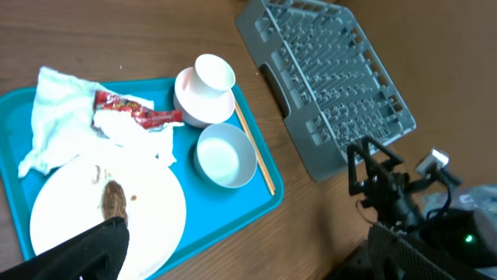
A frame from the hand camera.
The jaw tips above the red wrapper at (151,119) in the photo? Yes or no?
no
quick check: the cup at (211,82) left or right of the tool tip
left
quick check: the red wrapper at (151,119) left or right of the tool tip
left
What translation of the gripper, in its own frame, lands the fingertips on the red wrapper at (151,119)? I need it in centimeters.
left 15.7 centimeters / down 7.4 centimeters / forward 30.4 centimeters
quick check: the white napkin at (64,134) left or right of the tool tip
left
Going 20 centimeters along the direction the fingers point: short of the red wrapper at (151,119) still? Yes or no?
yes
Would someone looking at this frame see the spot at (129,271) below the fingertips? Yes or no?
yes
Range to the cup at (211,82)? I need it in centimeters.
43.1 centimeters
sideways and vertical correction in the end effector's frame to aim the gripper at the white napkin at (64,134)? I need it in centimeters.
left 25.4 centimeters / down 7.2 centimeters
